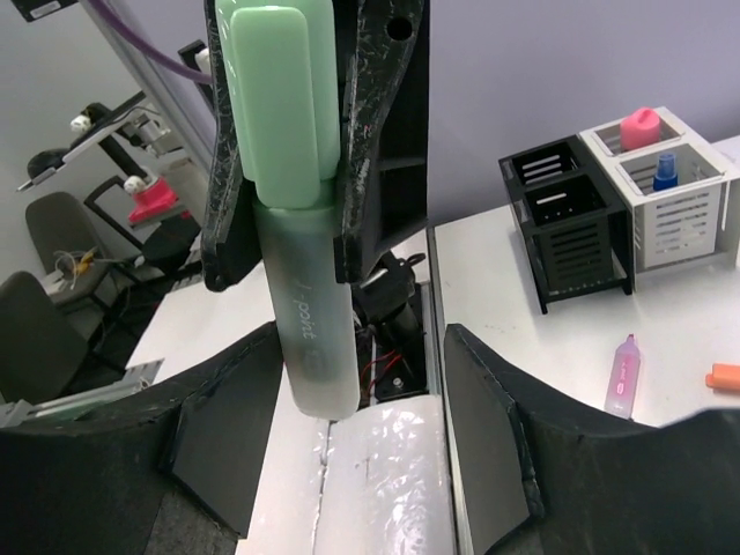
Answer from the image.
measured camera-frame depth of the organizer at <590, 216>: 48.1 cm
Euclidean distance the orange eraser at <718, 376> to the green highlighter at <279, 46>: 49.4 cm
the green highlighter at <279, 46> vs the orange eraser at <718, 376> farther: the orange eraser
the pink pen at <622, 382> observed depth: 45.8 cm
